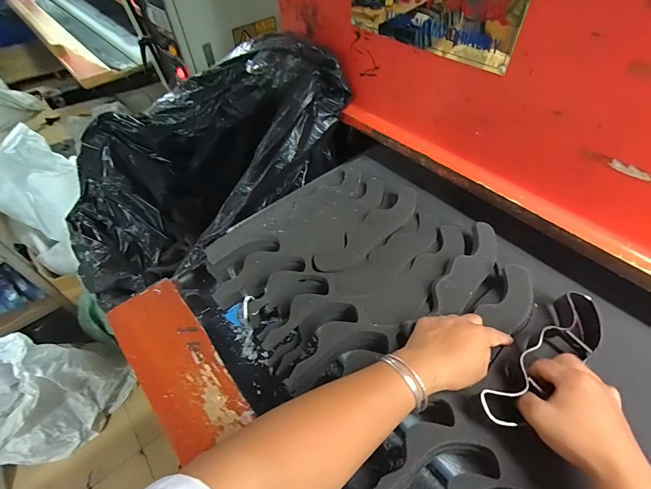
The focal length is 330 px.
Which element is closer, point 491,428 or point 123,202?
point 491,428

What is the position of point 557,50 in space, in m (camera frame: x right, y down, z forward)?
(0.251, -0.210, 0.361)

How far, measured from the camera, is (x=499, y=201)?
482mm

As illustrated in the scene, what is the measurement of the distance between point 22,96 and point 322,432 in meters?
2.717

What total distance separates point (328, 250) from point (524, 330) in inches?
11.29

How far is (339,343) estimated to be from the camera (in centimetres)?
42.7

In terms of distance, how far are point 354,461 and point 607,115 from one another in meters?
0.443

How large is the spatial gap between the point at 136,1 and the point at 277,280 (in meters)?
1.128

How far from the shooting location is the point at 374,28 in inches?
20.95

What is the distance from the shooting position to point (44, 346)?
3.283 feet

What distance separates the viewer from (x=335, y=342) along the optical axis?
0.426m

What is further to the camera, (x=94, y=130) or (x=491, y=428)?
(x=94, y=130)

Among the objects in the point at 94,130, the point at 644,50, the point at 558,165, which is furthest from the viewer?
the point at 94,130

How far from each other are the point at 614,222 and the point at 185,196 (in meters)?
0.981

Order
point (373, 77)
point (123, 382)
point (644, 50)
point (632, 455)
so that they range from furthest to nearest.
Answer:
point (123, 382), point (373, 77), point (644, 50), point (632, 455)

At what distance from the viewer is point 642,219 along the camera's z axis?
378 mm

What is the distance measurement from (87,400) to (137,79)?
1184 millimetres

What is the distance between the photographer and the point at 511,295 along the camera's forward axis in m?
0.427

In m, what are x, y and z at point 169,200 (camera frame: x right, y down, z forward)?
(-0.447, -0.126, 0.959)

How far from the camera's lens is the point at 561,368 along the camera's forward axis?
0.331 meters

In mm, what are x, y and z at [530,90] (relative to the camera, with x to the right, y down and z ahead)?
(248, -185, 403)

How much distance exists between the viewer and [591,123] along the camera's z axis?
0.373 meters

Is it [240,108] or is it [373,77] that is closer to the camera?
[373,77]
